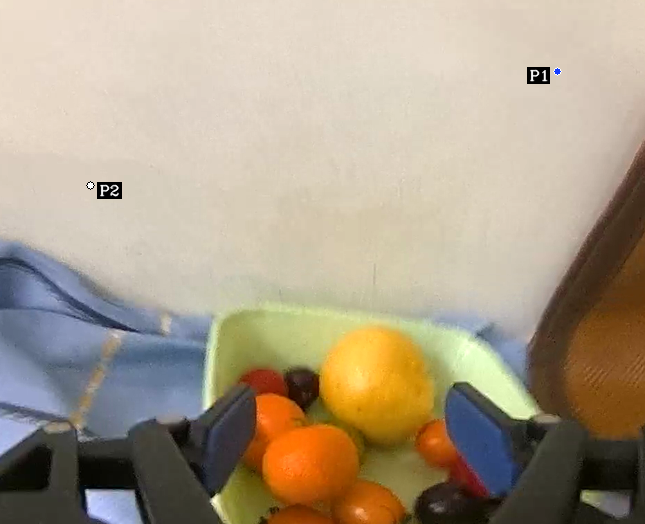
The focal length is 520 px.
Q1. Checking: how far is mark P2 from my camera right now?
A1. about 0.260 metres

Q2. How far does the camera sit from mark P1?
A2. about 0.262 metres

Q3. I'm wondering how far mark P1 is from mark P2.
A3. about 0.270 metres

